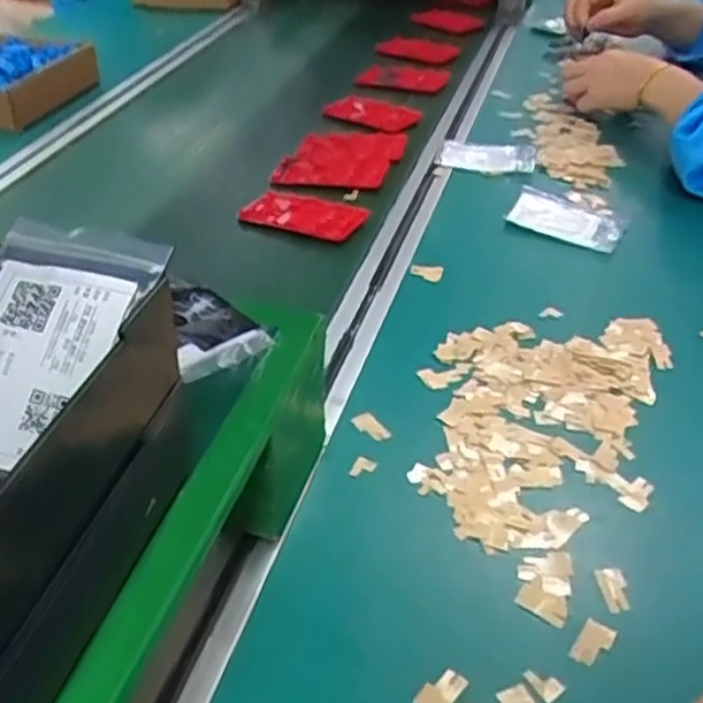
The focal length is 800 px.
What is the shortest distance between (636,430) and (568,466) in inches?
2.47

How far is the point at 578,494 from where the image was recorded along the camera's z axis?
51.2cm

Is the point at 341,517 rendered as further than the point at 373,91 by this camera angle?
No

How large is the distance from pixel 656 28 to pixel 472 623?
916 mm

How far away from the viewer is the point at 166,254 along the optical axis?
0.32 metres

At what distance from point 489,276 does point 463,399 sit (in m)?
0.25

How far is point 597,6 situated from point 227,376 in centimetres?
82.6

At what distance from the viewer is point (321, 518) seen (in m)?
0.49

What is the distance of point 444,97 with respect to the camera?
1.02m

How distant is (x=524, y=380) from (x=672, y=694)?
23.2cm

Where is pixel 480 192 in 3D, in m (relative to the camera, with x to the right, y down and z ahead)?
(0.133, -0.165, 0.827)

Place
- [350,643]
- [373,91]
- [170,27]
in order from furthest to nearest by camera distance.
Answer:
[170,27]
[373,91]
[350,643]

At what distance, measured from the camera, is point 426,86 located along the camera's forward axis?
1.07m

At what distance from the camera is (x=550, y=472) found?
1.721 feet

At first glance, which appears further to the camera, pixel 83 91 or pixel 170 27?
pixel 170 27

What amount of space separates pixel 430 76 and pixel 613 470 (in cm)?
72.2

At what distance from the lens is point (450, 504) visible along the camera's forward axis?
1.654ft

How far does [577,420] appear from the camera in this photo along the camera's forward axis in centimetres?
55.9

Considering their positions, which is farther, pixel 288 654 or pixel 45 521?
pixel 45 521

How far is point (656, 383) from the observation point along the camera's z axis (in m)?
0.60

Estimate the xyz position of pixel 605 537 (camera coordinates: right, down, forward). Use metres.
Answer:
(0.150, 0.110, 0.487)

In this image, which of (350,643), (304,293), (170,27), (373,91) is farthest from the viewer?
(170,27)

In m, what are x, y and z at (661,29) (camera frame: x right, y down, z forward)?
(0.410, -0.428, 1.060)
